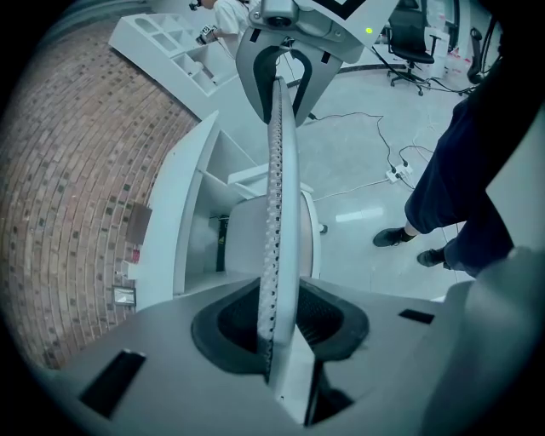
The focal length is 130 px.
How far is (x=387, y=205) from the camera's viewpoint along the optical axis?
68.0 centimetres

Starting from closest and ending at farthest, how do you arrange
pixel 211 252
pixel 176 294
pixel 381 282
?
1. pixel 176 294
2. pixel 381 282
3. pixel 211 252

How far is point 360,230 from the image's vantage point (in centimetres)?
72.7

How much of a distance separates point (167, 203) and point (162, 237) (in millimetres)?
149

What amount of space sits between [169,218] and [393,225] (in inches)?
45.75

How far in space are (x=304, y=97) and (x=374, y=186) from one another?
36.18 inches

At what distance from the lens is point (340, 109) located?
1.044m

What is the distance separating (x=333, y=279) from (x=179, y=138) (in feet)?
5.302

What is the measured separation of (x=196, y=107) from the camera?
2.896 ft

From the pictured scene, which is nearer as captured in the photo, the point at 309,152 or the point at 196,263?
the point at 196,263

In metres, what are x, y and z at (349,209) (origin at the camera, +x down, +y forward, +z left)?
(-0.044, 0.794, -0.505)

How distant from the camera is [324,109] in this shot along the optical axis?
113.2cm

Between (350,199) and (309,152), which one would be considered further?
(309,152)

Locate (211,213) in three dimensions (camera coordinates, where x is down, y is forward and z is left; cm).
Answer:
(-1.9, 102.3, 53.0)

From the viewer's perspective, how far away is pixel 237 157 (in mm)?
825

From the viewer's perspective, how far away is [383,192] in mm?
709

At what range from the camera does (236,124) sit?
3.717 feet
